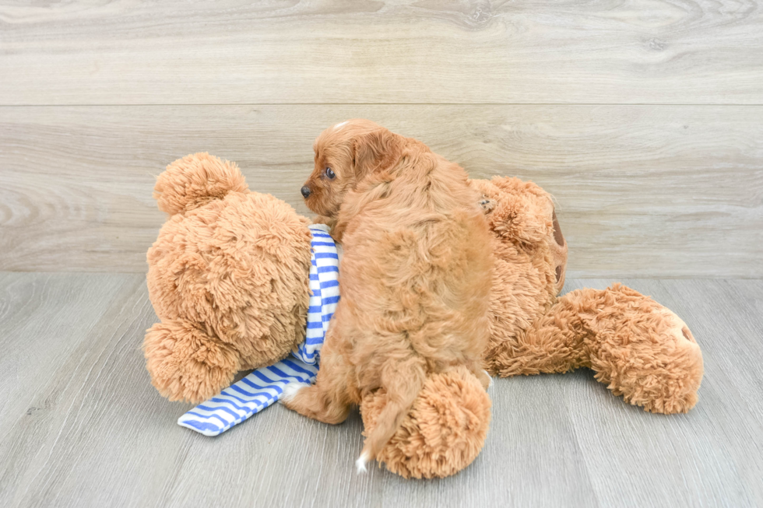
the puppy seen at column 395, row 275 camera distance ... 48 cm
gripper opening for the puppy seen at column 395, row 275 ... 11 cm
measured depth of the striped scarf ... 59 cm
